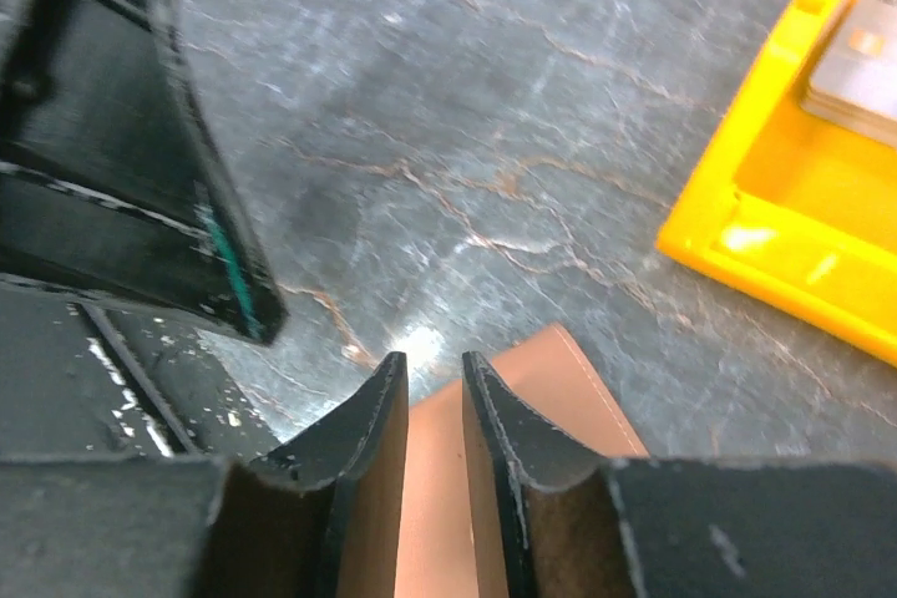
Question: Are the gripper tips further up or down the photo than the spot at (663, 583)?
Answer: up

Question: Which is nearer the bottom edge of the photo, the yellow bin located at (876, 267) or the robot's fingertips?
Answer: the robot's fingertips

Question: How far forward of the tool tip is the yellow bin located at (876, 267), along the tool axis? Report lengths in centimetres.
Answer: 2.3 centimetres

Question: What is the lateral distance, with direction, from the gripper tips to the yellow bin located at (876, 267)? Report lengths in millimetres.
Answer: right: 126 millimetres

